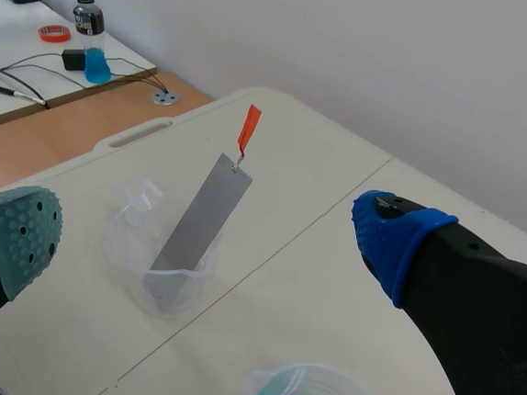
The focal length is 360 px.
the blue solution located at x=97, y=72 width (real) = 2.3 inches
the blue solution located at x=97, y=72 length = 3.5 inches
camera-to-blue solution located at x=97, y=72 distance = 38.0 inches
